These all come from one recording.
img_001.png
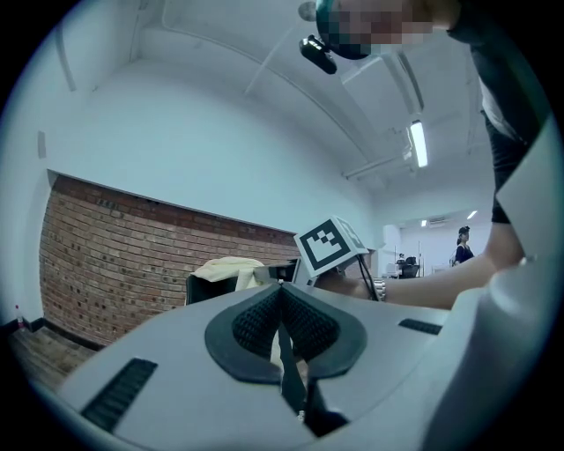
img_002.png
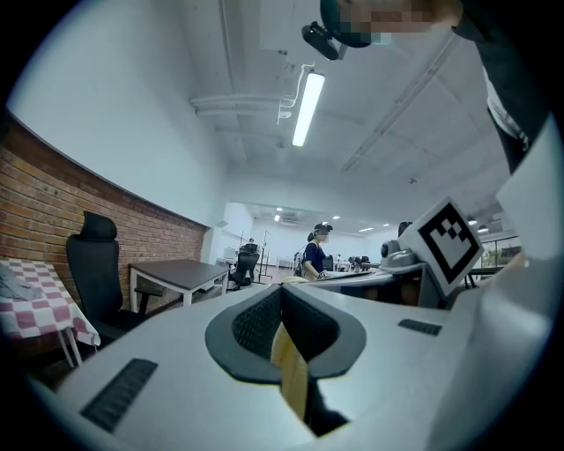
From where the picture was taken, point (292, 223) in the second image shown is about 549.3 centimeters away.
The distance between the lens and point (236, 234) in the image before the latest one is 115.8 centimeters.
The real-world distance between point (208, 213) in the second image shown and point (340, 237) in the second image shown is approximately 462.0 centimeters.
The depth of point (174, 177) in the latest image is 126.5 centimeters.
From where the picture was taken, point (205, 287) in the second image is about 229.6 centimeters away.
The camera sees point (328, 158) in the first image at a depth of 206.4 centimeters.
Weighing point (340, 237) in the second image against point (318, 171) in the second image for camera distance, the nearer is point (318, 171) in the second image.
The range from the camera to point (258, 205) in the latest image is 282.4 centimeters.
